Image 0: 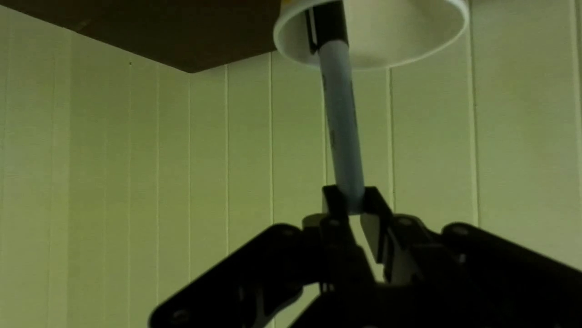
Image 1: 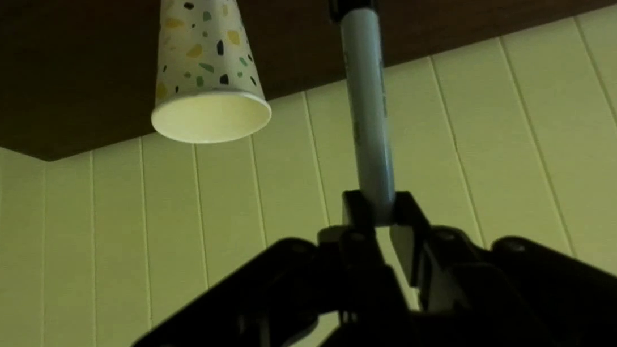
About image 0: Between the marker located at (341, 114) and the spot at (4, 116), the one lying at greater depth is the spot at (4, 116).
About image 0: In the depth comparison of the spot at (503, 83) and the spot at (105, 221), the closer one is the spot at (503, 83).
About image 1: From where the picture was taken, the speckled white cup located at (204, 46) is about 29.6 cm away.
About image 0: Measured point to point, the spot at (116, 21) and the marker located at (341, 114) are 33.2 cm apart.
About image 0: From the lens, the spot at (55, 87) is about 77.0 cm away.
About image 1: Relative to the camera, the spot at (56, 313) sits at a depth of 57.8 cm.
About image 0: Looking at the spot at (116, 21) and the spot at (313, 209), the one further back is the spot at (313, 209).
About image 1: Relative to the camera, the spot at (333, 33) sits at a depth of 43.3 cm.
